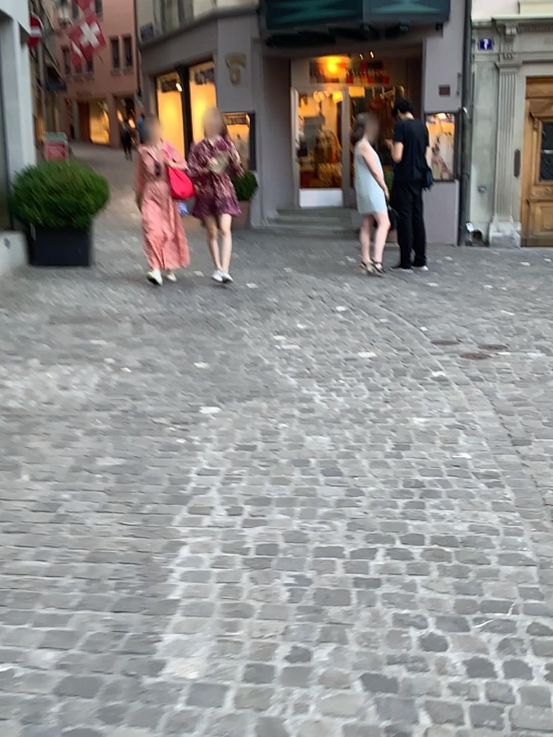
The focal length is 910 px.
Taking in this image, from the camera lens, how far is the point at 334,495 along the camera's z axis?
3459 millimetres

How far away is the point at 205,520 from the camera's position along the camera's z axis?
3221mm

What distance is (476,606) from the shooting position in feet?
8.53

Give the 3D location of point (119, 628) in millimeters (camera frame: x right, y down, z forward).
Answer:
(-423, 701, 2492)

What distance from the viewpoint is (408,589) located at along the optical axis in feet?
8.90

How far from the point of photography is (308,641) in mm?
2427

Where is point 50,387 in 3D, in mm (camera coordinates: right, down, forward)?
(-1233, 105, 5016)

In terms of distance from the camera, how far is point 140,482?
3.59m

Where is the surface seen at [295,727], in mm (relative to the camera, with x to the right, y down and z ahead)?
(43, 803, 2065)

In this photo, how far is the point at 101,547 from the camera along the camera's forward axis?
3.00m

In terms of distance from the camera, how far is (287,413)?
14.9ft

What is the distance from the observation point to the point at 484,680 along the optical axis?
2239mm
